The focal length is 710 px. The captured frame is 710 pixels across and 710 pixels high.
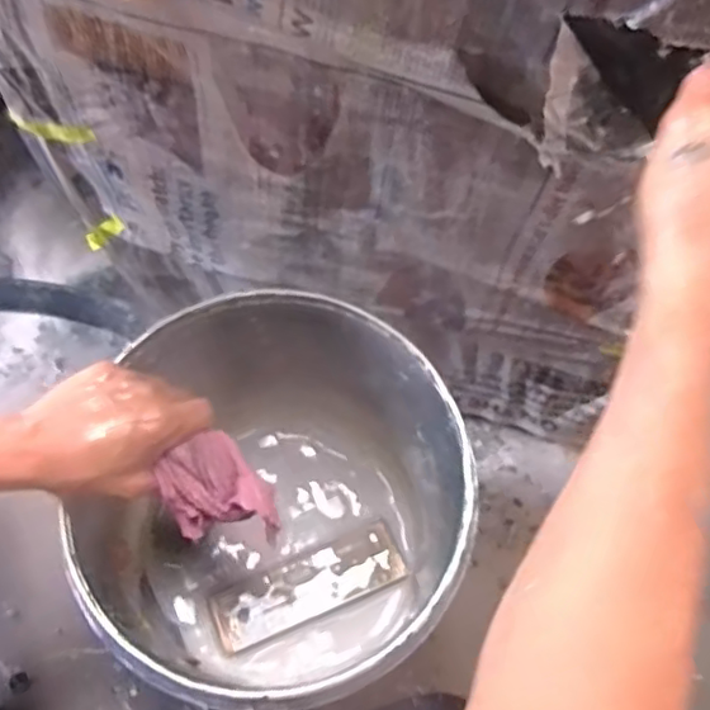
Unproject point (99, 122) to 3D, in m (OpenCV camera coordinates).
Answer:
(-0.215, -0.196, 0.597)

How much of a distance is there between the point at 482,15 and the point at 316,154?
0.178m

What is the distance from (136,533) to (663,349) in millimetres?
515

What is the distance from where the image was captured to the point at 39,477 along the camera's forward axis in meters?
0.469

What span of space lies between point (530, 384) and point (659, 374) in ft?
1.617

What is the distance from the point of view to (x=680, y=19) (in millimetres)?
396

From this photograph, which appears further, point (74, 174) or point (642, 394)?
point (74, 174)

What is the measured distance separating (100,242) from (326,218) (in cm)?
29.0

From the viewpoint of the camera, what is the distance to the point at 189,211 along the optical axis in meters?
0.666

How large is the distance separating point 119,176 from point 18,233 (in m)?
0.440

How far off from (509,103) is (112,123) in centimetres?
32.9

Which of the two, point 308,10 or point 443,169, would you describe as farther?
point 443,169

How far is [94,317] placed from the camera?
3.172 ft

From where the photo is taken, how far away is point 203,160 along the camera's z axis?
60.1 centimetres

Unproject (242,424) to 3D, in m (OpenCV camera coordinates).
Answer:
(-0.124, 0.077, 0.785)

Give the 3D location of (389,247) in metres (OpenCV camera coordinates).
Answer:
(0.032, -0.097, 0.643)

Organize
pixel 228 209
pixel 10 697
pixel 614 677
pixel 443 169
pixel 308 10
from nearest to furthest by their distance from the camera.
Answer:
pixel 614 677 < pixel 308 10 < pixel 443 169 < pixel 228 209 < pixel 10 697

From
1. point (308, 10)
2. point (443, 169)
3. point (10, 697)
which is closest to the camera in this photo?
point (308, 10)

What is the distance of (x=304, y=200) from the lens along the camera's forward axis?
2.008ft

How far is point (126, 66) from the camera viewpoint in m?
0.535

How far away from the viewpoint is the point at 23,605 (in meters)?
0.792

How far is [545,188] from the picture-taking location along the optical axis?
53.4 cm
